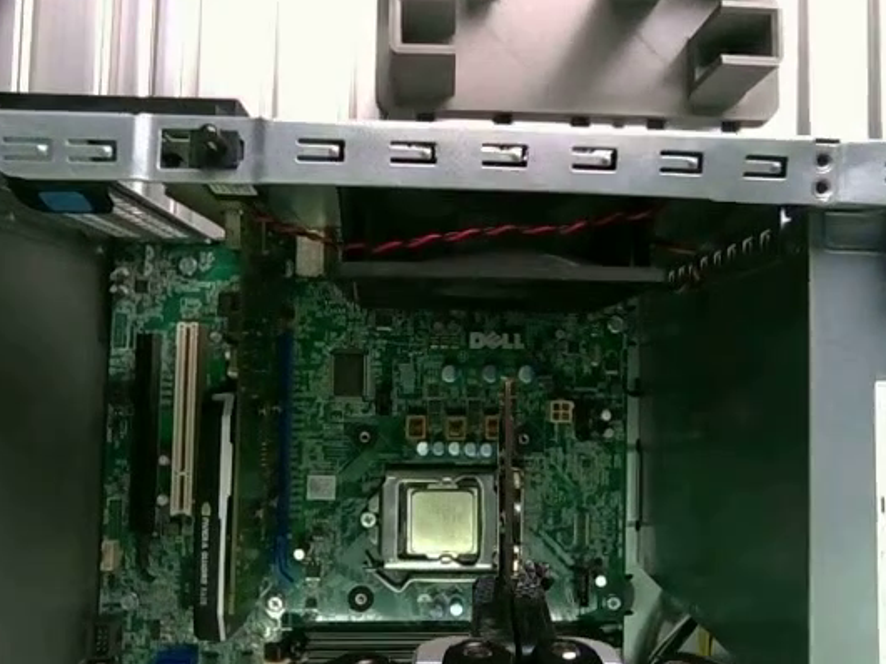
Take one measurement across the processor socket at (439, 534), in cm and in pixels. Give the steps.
Actual size ≈ 4.8 cm
Opposite edges: (439, 467), (439, 571)
Size in the image = 571 − 467 = 104 px
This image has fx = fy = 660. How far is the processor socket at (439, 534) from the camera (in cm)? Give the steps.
Distance from the camera = focal length × actual size / size in the image = 660 × 4.8 / 104 = 30.5 cm
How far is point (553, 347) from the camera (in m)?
0.318
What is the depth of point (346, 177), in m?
0.158
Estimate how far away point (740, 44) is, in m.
0.317
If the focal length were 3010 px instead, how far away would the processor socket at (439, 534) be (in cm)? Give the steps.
Distance from the camera = focal length × actual size / size in the image = 3010 × 4.8 / 104 = 138.9 cm
